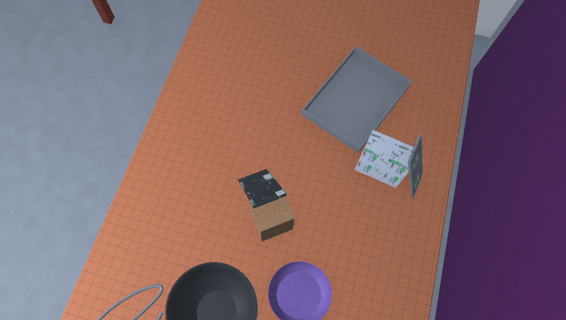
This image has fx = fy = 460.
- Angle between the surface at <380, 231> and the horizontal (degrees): 0
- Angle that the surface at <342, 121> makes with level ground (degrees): 0
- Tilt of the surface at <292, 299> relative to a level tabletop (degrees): 0
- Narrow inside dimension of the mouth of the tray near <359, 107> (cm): 14.3
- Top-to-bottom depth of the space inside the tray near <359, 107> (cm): 1.9
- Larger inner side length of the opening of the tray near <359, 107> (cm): 19.9
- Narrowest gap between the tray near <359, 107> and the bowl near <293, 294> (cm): 26.0
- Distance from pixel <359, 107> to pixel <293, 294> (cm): 42.3
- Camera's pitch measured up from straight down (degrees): 22
